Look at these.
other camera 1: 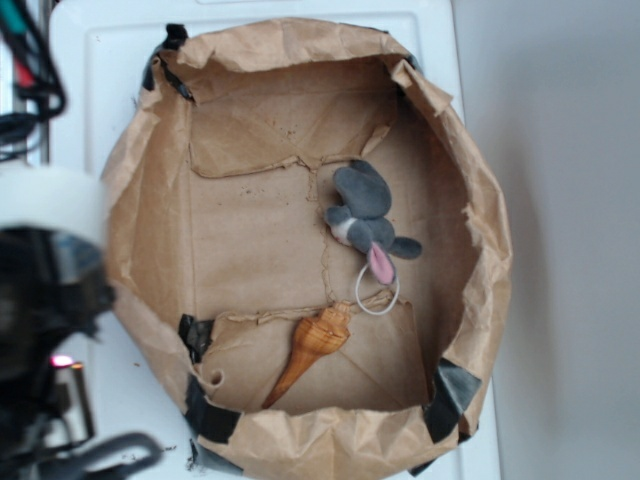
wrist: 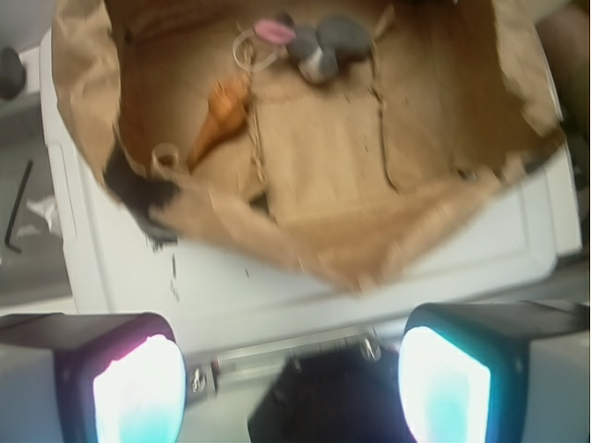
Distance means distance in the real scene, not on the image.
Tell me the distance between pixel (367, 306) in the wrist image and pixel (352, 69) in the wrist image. 18.0 centimetres
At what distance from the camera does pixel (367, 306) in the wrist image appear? 22.6 centimetres
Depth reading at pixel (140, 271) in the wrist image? 22.6 centimetres
